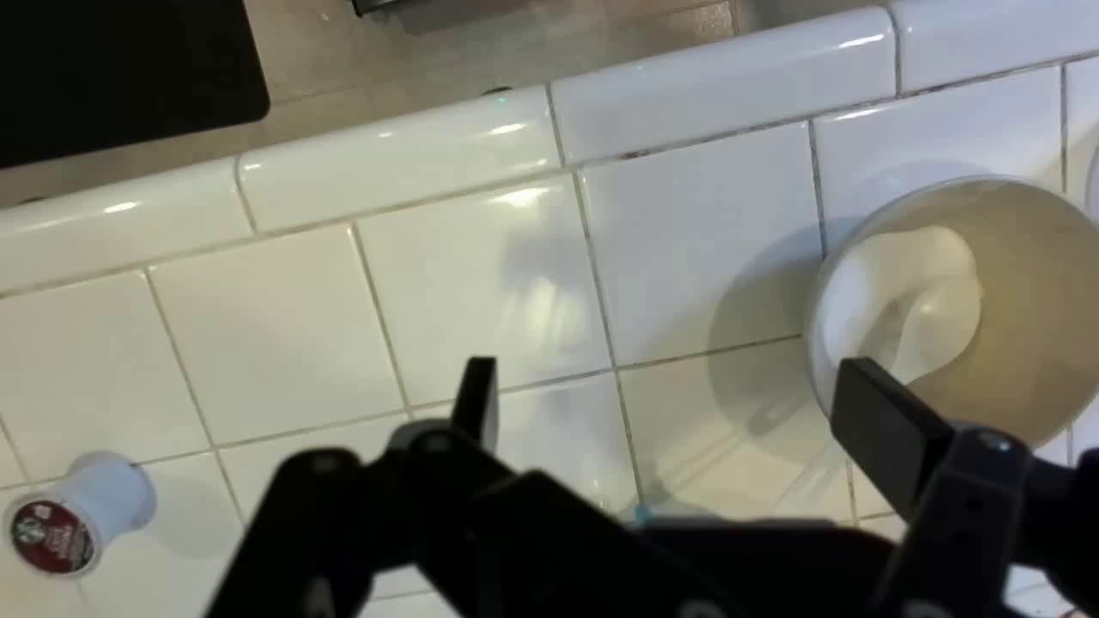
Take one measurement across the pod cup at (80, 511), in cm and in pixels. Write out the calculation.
True span ~ 4.4 cm
Edge pixels: (60, 479), (104, 549)
Span in pixels = sqrt((104 - 60)**2 + (549 - 479)**2) = 83 px
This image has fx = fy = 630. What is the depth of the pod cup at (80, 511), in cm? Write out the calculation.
Distance from the camera = focal length * true span / span in pixels = 630 * 4.4 / 83 = 33.4 cm
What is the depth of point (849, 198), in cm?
30.0
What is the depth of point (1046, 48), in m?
0.28
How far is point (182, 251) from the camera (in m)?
0.31
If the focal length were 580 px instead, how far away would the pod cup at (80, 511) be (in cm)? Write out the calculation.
Distance from the camera = focal length * true span / span in pixels = 580 * 4.4 / 83 = 30.7 cm
